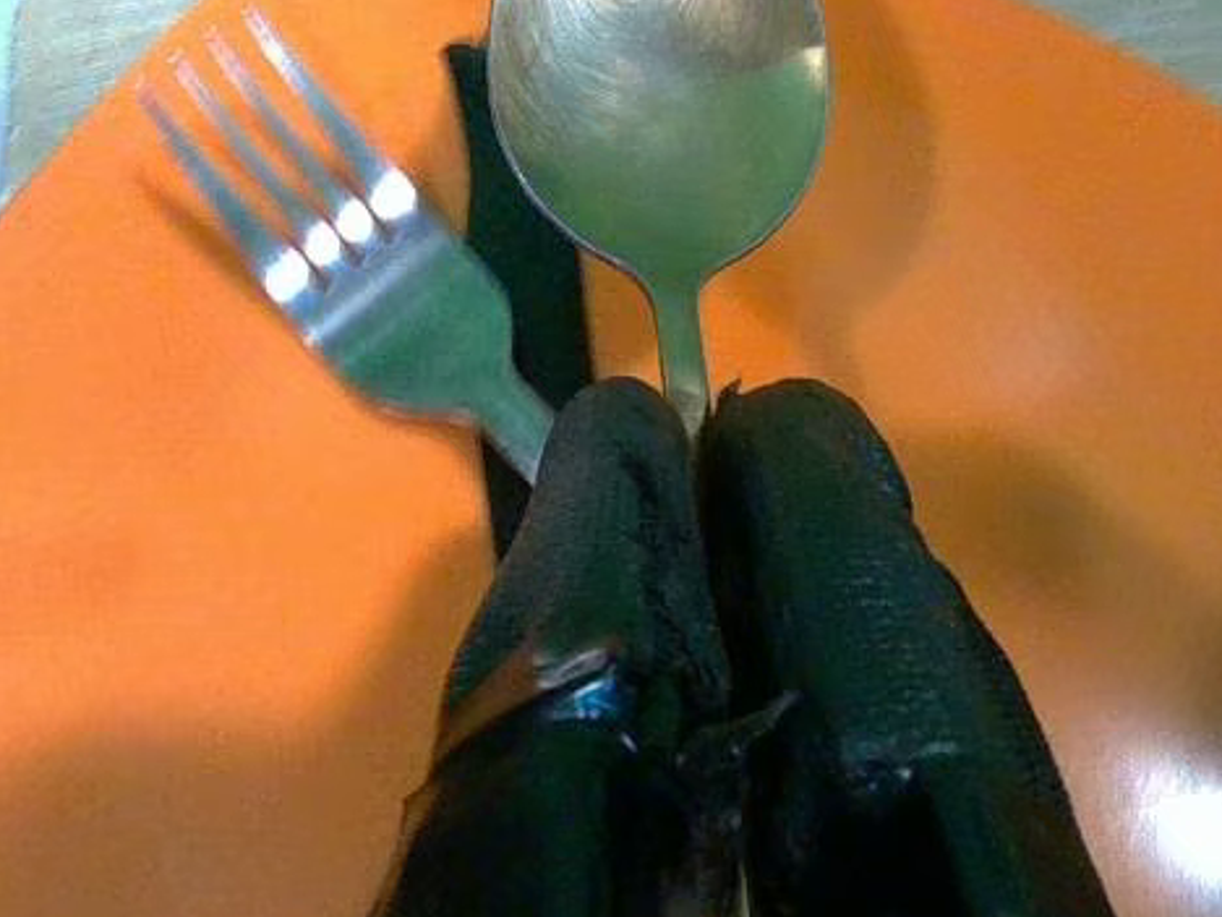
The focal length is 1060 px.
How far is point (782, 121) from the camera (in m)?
0.127
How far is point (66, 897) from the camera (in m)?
0.121
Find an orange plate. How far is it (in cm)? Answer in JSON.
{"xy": [131, 591], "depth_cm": 13.6}
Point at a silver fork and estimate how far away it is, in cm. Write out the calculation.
Location: (369, 278)
Edges: (292, 323), (427, 204)
Size in pixels = √((427 - 292)² + (323 - 204)²) = 180 px
Physical size ≈ 2.5 cm
Distance from the camera = focal length · physical size / size in pixels = 1060 · 2.5 / 180 = 14.7 cm
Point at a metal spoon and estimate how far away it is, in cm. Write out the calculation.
Location: (659, 79)
Edges: (536, 197), (815, 8)
Size in pixels = √((815 - 536)² + (197 - 8)²) = 337 px
Physical size ≈ 4.2 cm
Distance from the camera = focal length · physical size / size in pixels = 1060 · 4.2 / 337 = 13.2 cm
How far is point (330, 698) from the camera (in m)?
0.131
